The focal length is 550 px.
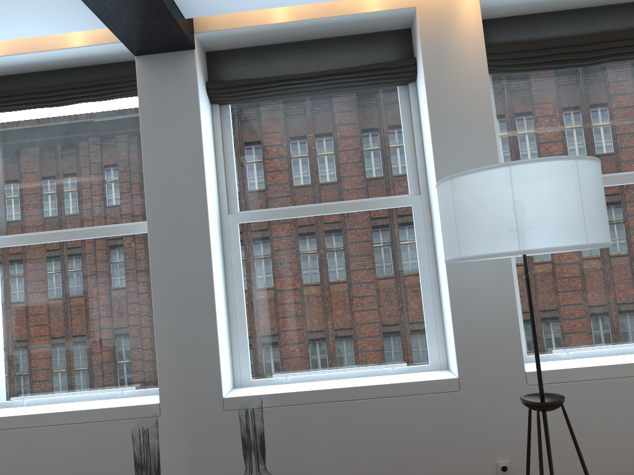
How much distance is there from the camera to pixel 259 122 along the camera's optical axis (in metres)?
3.86

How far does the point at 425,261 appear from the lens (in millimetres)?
3682

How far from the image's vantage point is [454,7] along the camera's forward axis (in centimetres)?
346

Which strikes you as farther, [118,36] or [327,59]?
[327,59]

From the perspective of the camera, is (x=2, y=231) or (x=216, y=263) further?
(x=2, y=231)

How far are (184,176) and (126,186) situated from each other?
2.11ft

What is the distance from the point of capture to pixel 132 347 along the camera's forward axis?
12.3 ft

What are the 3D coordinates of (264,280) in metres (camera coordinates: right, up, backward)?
(-0.36, -0.29, -3.74)

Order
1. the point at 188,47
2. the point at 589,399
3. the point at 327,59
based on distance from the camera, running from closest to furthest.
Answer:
the point at 589,399
the point at 188,47
the point at 327,59

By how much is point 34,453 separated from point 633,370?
3664mm

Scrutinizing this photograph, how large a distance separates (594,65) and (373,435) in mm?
2870

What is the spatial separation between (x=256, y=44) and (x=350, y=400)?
245cm

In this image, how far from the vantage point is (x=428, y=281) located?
3.67 m

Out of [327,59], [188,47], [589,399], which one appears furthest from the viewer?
[327,59]

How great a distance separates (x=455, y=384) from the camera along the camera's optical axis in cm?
329

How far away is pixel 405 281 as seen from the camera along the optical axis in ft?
12.1

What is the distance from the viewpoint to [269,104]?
3.87 meters

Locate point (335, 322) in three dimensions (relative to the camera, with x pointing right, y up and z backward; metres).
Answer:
(0.12, -0.57, -3.69)

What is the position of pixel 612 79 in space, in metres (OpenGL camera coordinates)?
(2.01, 1.08, -3.75)

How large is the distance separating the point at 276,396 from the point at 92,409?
1.15 metres

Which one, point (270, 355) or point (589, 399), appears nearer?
point (589, 399)

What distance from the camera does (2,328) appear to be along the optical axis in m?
3.82

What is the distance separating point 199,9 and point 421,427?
9.25 ft
